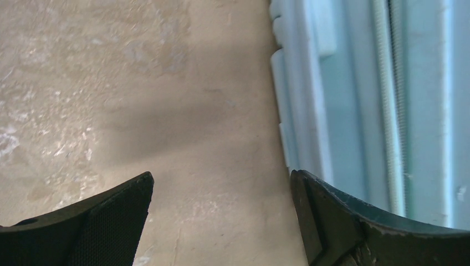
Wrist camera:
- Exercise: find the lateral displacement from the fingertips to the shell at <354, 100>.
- 74 millimetres right
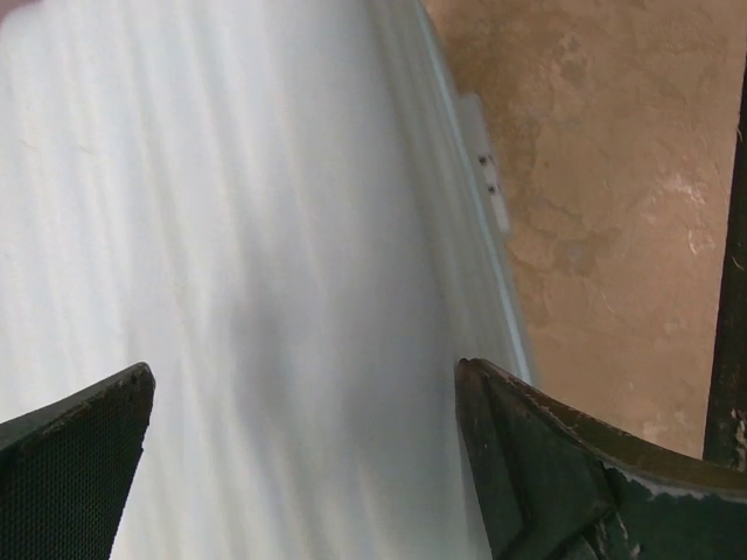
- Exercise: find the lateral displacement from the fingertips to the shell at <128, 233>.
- 76 millimetres left
